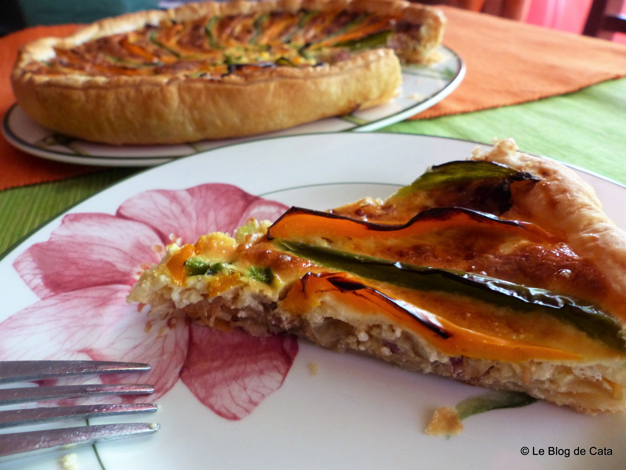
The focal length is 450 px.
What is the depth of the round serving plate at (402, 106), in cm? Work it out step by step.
Edge pixels: (11, 142), (459, 84)
Physical size ≈ 34.9 cm
Apparent size = √((459 − 11)² + (142 − 84)²) = 452 px
Distance = focal length × physical size / apparent size = 450 × 34.9 / 452 = 34.7 cm
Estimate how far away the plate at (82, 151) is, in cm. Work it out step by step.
Edge pixels: (5, 137), (465, 73)
Physical size ≈ 35.8 cm
Apparent size = √((465 − 5)² + (137 − 73)²) = 464 px
Distance = focal length × physical size / apparent size = 450 × 35.8 / 464 = 34.7 cm
